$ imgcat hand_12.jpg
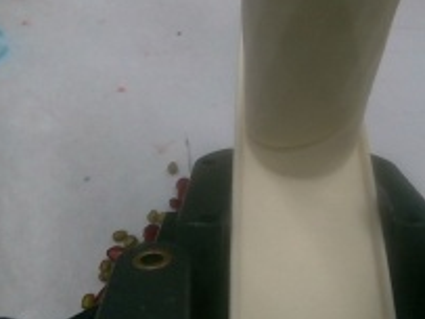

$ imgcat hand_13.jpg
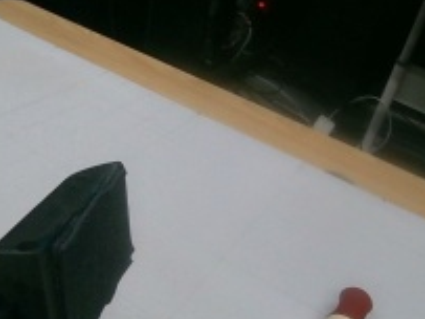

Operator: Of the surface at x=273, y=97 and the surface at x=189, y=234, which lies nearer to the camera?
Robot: the surface at x=189, y=234
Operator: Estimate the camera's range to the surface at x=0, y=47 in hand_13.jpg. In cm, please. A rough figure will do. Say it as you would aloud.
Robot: fifty-two centimetres
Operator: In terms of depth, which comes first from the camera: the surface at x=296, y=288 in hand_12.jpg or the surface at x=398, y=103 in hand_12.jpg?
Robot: the surface at x=296, y=288 in hand_12.jpg
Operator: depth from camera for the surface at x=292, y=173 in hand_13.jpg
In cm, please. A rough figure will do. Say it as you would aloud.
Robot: forty-one centimetres
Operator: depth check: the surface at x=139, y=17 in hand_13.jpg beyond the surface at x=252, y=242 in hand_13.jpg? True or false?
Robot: true
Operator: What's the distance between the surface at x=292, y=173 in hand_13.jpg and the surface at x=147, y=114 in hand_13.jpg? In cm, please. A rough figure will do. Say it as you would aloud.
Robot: fifteen centimetres
